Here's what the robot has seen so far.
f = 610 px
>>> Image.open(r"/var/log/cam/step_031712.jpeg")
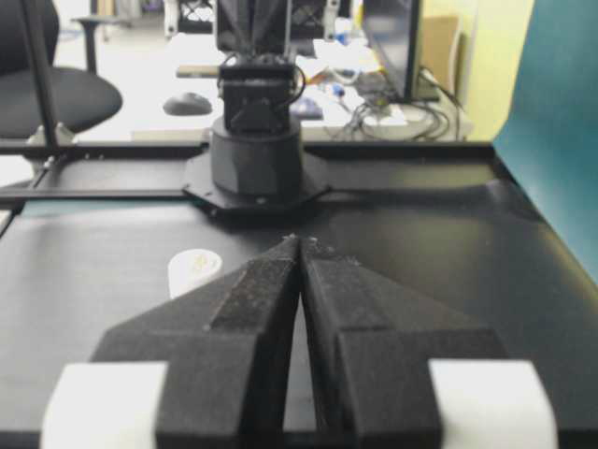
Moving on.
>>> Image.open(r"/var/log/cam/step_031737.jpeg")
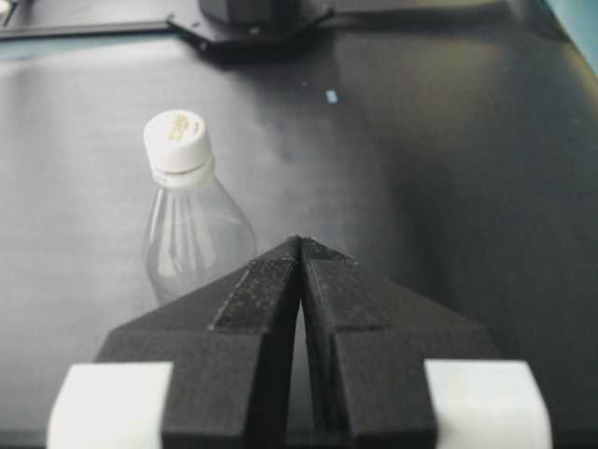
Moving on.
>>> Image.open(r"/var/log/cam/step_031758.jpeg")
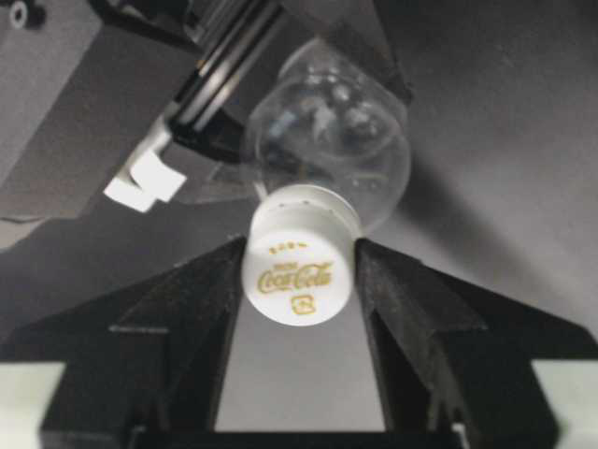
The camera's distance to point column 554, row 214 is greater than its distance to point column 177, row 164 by 4 inches.
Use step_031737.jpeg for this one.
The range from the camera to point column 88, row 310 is 19 inches.
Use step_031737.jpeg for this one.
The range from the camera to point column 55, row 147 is 25 inches.
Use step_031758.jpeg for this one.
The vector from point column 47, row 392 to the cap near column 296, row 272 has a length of 4 inches.
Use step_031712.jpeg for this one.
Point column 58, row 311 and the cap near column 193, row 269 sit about 13 inches from each other.
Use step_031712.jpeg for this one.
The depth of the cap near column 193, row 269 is 15 inches.
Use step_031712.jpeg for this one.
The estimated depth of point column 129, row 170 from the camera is 38 inches.
